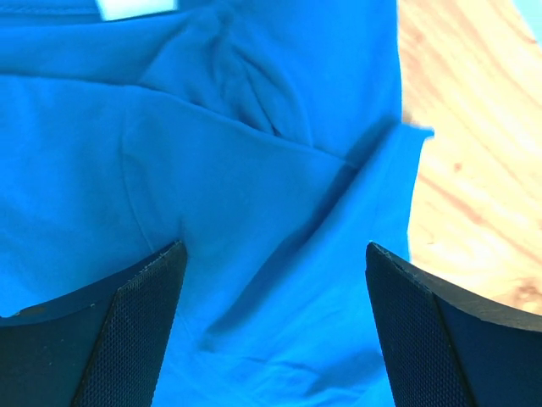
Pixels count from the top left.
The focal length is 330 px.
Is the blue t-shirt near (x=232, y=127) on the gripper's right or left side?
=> left
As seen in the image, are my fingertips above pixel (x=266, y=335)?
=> yes
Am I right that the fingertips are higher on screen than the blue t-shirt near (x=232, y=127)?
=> no
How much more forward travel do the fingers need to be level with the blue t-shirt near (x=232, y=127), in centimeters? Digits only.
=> 3.7
